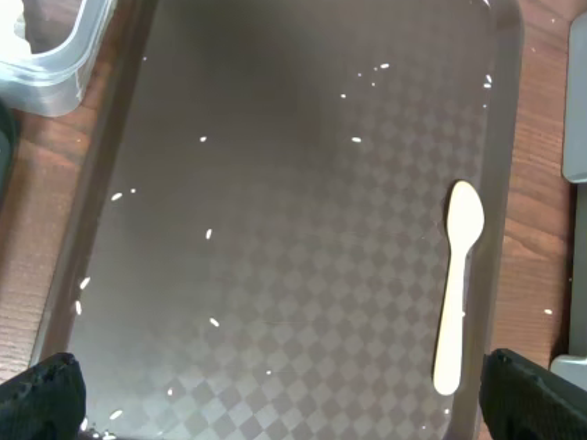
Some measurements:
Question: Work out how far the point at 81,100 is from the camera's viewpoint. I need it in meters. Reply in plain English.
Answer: Along the camera's viewing axis, the point at 81,100 is 0.260 m out.

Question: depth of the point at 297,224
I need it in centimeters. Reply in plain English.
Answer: From the viewpoint of this photo, the point at 297,224 is 30.8 cm away.

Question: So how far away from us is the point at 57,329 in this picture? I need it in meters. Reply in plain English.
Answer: From the lens, the point at 57,329 is about 0.250 m away.

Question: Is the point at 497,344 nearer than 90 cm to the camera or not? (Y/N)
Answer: Y

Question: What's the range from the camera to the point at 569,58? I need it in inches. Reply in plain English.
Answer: The range from the camera to the point at 569,58 is 16.7 in.

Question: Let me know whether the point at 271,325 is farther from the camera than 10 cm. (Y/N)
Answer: Y

